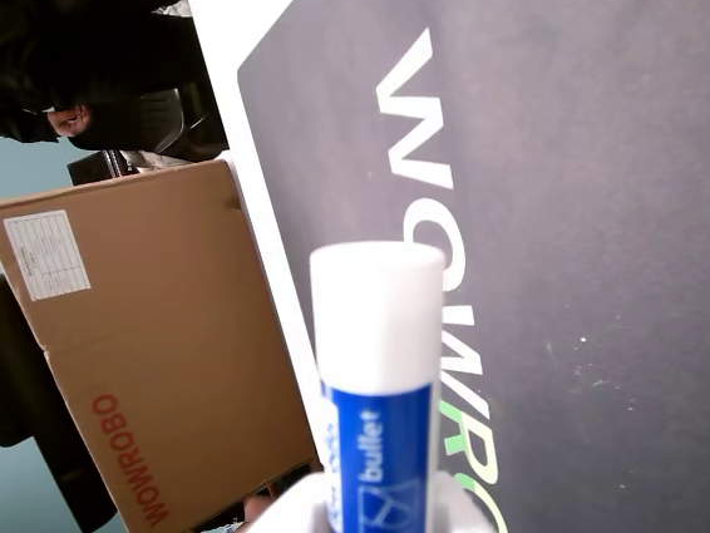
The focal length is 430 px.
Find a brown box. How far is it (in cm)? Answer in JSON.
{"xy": [138, 359], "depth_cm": 45.8}
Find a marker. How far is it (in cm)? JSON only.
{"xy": [376, 409], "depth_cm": 7.2}
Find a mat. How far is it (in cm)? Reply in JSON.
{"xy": [626, 231], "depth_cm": 10.6}
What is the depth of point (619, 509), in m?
0.136
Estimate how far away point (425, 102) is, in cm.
15.2
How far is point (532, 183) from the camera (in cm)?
12.5
